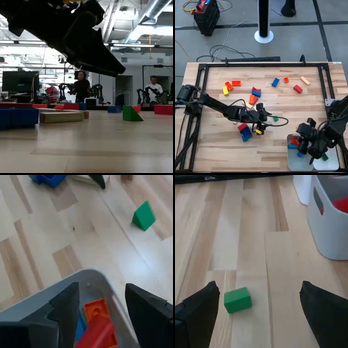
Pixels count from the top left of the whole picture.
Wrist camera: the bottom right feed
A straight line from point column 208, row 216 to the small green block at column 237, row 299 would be 21.1 cm long.
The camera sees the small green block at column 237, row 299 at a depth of 17.6 cm.
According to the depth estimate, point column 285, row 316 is 18.7 cm from the camera.
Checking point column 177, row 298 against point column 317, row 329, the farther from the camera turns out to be point column 177, row 298.
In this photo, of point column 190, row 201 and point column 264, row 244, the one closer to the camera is point column 264, row 244.
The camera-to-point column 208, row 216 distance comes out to 31.3 cm.
